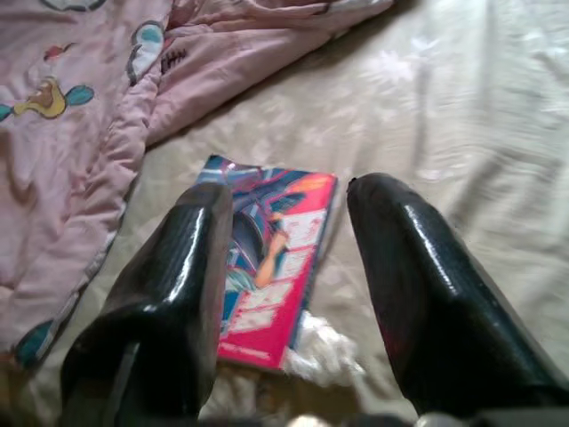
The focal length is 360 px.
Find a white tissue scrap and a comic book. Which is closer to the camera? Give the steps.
White tissue scrap: pixel (323, 358), depth ≈ 25.9 cm
Comic book: pixel (281, 205), depth ≈ 36.2 cm
Comparison: 25.9 < 36.2
Closer: white tissue scrap
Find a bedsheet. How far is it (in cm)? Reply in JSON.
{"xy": [443, 97], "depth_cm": 47.5}
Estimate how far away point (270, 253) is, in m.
0.32
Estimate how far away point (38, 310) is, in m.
0.30
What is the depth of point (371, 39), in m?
0.59
